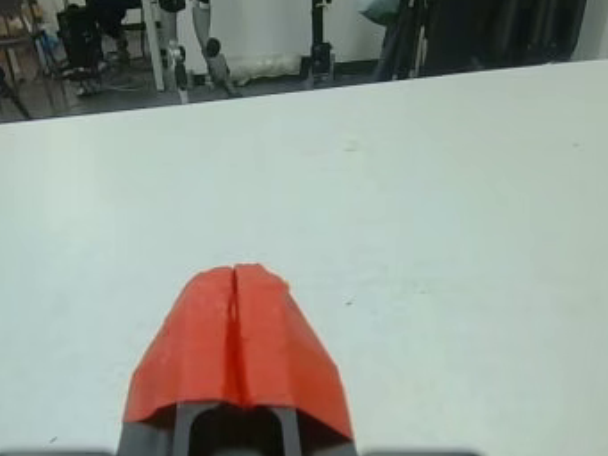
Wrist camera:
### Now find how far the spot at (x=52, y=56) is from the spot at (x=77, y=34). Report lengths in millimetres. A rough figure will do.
about 205 millimeters

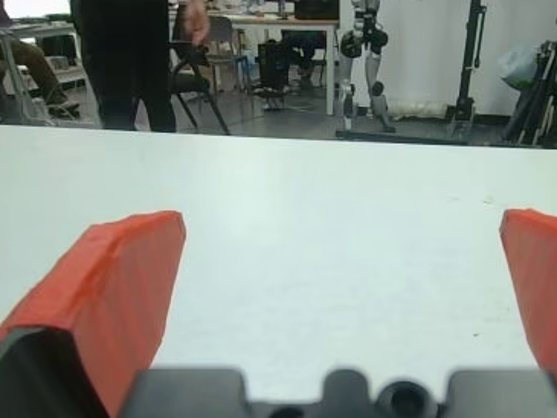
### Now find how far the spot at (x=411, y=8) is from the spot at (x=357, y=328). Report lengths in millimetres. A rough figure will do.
about 3116 millimeters

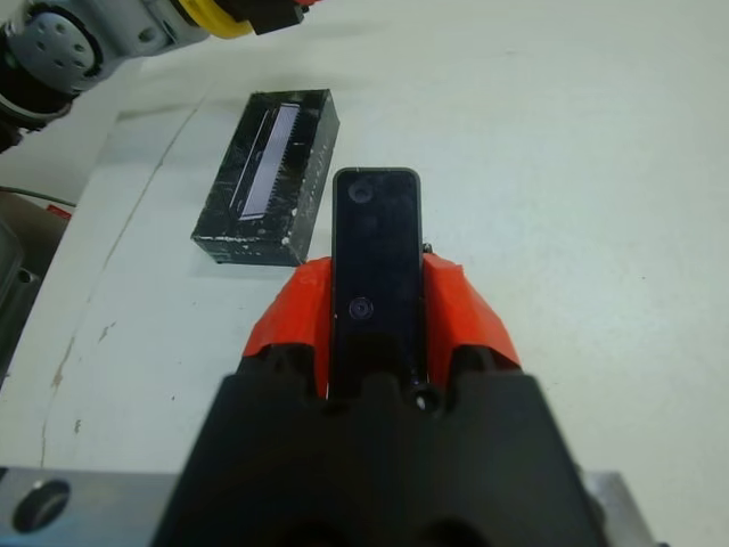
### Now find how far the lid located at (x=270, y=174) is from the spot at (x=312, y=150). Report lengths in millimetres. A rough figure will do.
about 26 millimeters

